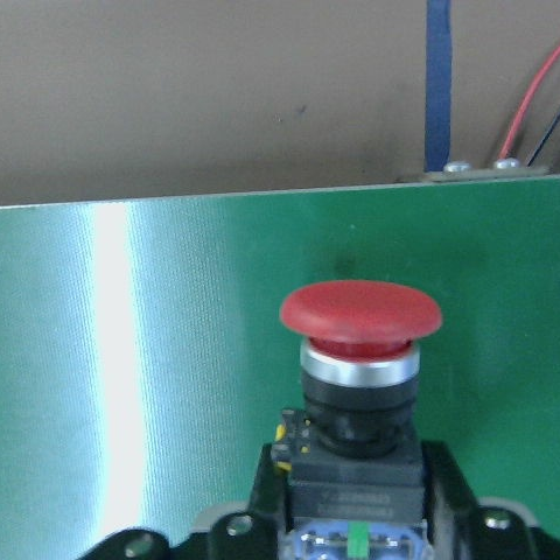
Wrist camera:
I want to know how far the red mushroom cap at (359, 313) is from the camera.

13 cm

